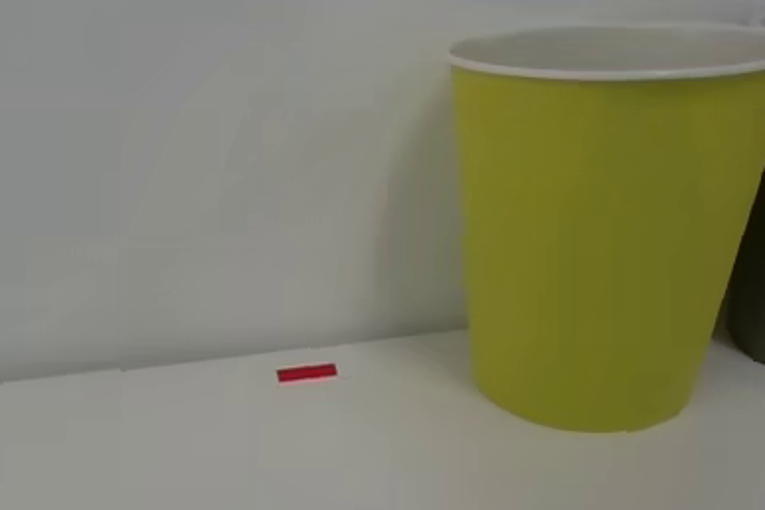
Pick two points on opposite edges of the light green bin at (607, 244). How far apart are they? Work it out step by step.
Real size ≈ 28.0 cm
Edge pixels: (629, 27), (638, 430)
Size in pixels = sqrt((638 - 629)^2 + (430 - 27)^2) = 403 px
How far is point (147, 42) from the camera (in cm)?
51.5
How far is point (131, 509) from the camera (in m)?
0.469
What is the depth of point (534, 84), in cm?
39.6
